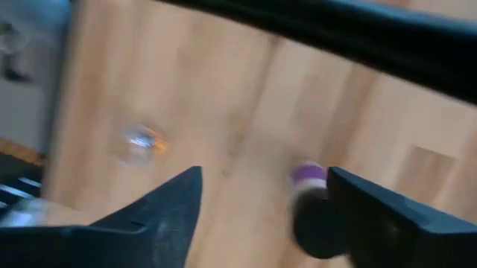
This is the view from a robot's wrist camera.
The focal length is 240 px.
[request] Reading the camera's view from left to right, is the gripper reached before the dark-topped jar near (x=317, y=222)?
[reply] Yes
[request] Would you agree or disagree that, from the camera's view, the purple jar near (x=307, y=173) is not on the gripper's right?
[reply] Disagree
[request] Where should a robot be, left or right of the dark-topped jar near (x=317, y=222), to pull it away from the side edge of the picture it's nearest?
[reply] Left
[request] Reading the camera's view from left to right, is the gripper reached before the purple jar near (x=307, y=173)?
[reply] Yes
